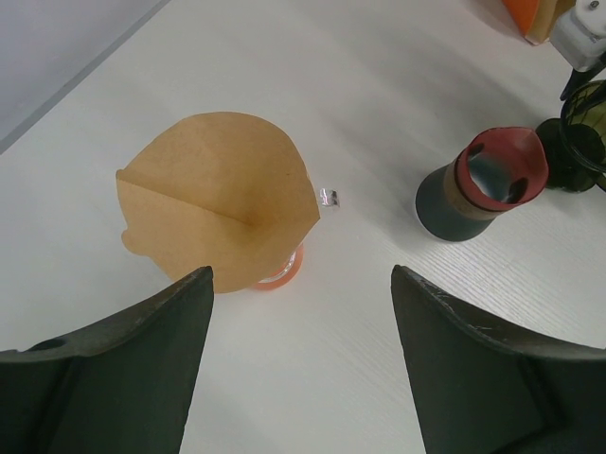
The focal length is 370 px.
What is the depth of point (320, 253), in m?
0.433
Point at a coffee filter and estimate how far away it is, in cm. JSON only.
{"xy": [222, 213], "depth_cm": 27.7}
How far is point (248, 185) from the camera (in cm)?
25.7
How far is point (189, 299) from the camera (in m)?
0.119
